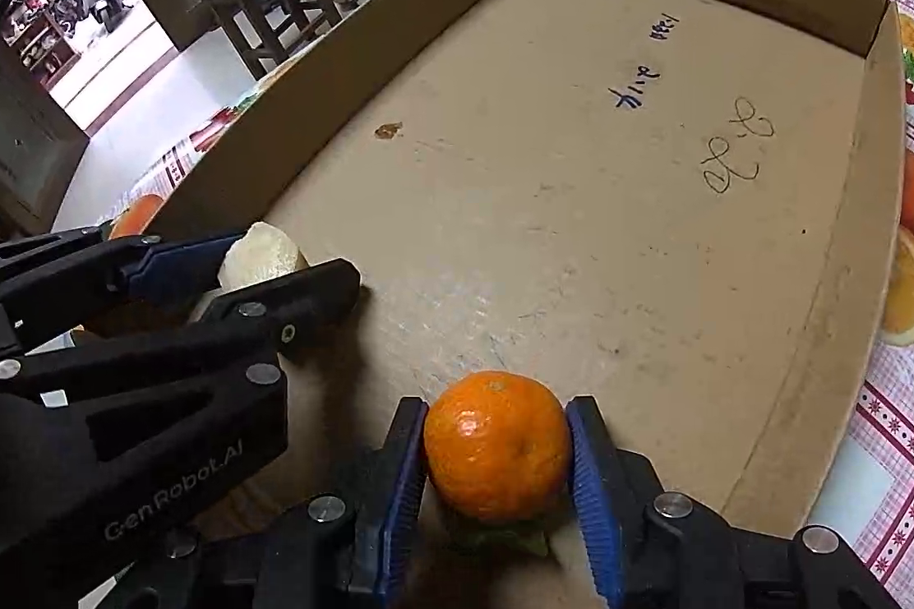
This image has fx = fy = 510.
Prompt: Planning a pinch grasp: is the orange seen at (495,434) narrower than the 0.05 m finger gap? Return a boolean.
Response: true

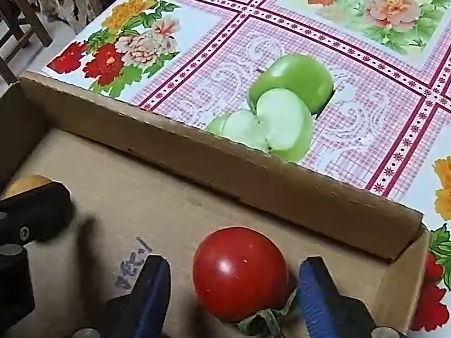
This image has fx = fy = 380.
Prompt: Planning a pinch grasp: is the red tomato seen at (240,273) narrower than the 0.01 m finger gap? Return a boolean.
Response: false

